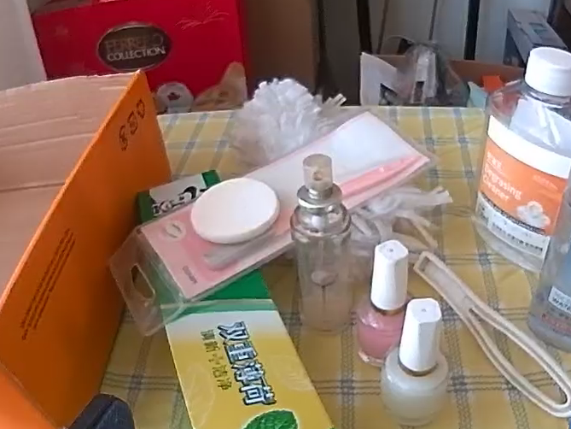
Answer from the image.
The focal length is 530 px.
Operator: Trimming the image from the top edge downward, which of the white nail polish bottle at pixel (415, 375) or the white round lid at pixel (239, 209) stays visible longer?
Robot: the white nail polish bottle
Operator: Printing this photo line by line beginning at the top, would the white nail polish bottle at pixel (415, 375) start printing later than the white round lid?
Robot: yes
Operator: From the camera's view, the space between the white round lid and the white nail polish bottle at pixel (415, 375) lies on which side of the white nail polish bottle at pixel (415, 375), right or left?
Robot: left
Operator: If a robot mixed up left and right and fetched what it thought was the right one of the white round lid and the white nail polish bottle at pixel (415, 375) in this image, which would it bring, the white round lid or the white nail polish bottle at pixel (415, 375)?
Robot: the white round lid
